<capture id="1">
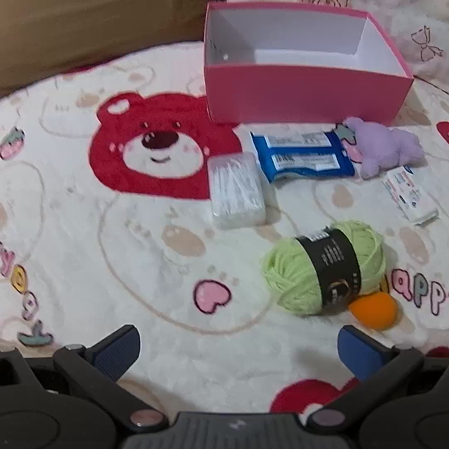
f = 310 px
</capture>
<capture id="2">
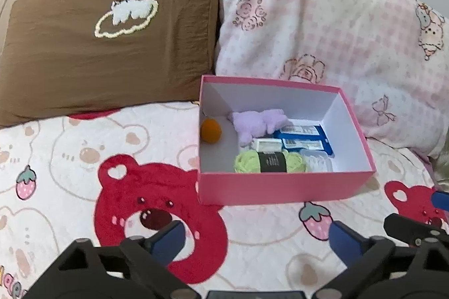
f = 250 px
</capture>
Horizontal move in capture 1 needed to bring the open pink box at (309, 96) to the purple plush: right.
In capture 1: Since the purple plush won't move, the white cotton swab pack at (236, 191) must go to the right in the image to meet it.
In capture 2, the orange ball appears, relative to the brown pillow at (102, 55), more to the right.
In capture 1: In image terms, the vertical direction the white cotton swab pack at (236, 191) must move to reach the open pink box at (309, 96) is up.
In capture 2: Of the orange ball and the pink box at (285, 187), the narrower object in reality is the orange ball.
